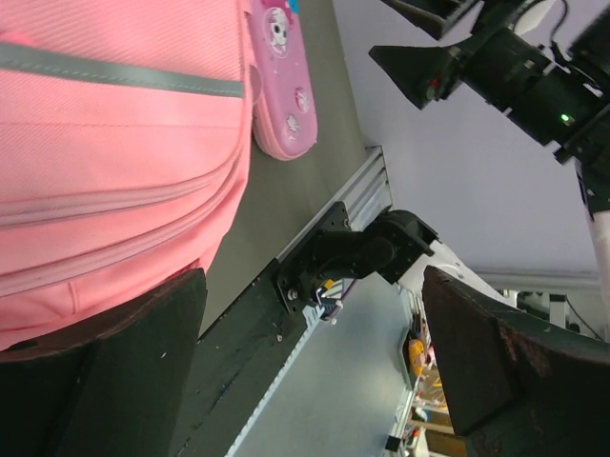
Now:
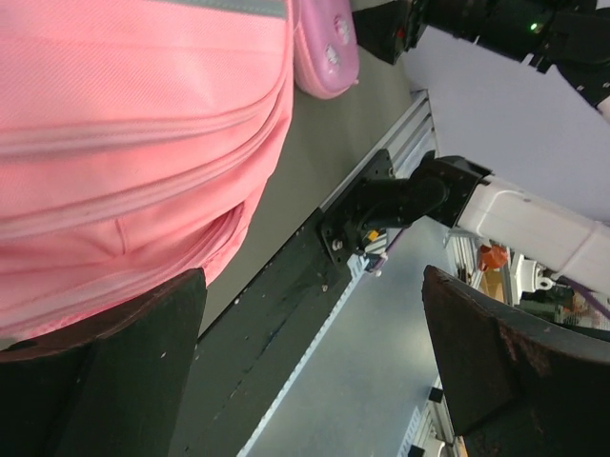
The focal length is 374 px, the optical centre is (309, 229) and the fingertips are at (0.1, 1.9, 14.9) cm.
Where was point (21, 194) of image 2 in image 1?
out of view
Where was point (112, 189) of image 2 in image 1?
[67, 254]
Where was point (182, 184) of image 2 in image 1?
[138, 246]
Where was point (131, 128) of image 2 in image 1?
[91, 199]
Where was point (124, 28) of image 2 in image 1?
[91, 109]
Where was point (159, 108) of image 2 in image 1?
[120, 180]
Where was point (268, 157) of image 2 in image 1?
[224, 216]
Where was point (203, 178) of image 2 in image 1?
[159, 239]
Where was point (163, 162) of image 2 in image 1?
[120, 227]
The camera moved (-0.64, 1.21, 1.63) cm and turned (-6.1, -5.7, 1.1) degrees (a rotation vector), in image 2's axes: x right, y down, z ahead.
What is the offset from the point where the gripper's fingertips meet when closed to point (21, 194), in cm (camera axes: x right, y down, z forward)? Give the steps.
Same point in image 1: out of view, so can't triangulate
Depth ≈ 13.2 cm
Right of the camera ≈ -10.4 cm
Down from the camera ≈ -1.3 cm
Offset = (right, down, depth) - fingertips = (-10.4, -1.3, 13.2) - (0.1, 1.9, 14.9) = (-10.5, -3.2, -1.7) cm
Would closing now pinch that exact spot? no
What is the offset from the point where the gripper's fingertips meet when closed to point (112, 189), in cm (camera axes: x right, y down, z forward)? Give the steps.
Same point in image 1: (67, 254)
Lens distortion: small
With the camera's turn undone = (67, 254) rotated by (6.1, 5.7, -1.1) degrees = (117, 218)
Parallax in y = 218 - 189 = 29 px
Pixels from centre = 218 - 229 = -11 px
Depth = (focal length * move down - pixels from centre * move ahead) / parallax = (374 * 1.21 - (-11) * 1.63) / 29 = (452.54 - (-17.93)) / 29 = 470.47 / 29 = 16.2 cm
Right of the camera = (x - centre x) * depth / focal length = (112 - 309) * 16.2 / 374 = -8.5 cm
Down from the camera = (y - centre y) * depth / focal length = (189 - 229) * 16.2 / 374 = -1.7 cm
Offset = (right, down, depth) - fingertips = (-8.5, -1.7, 16.2) - (0.1, 1.9, 14.9) = (-8.6, -3.6, 1.3) cm
Would closing now pinch that exact spot? no
